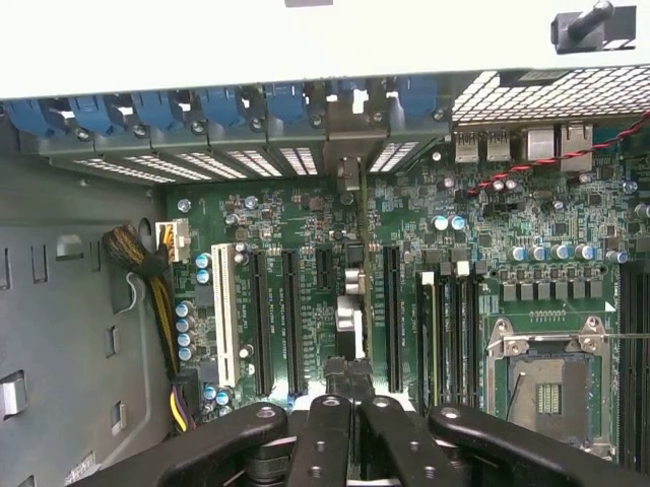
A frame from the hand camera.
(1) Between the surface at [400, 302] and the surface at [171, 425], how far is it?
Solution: about 16.3 centimeters
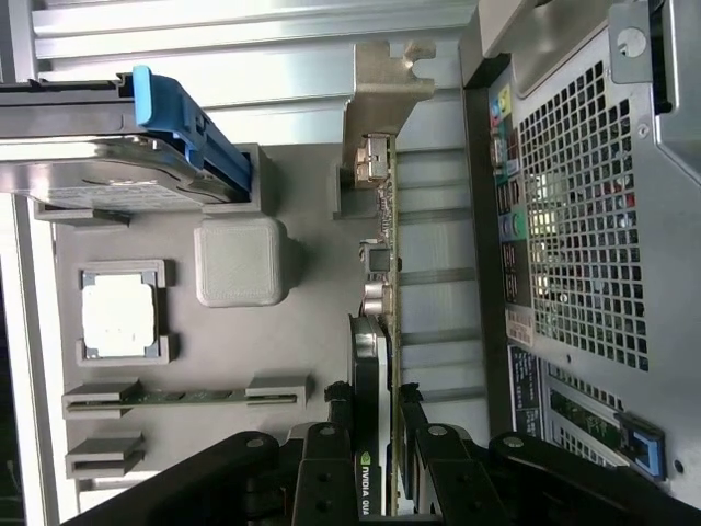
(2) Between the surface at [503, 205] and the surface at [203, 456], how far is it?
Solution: about 22.0 centimeters
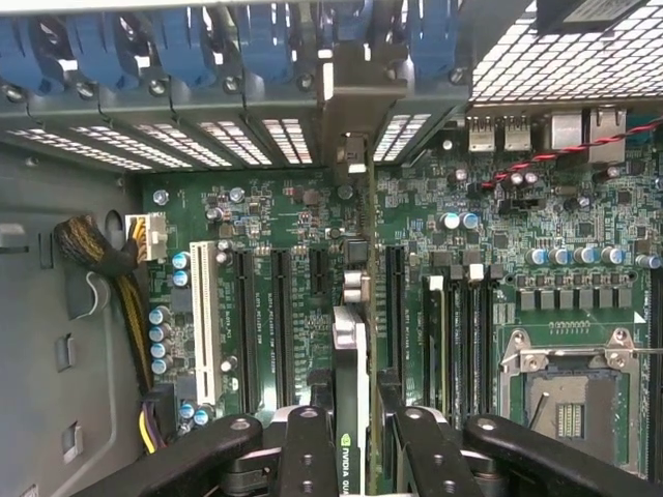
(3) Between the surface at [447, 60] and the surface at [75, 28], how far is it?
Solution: about 8.9 centimeters
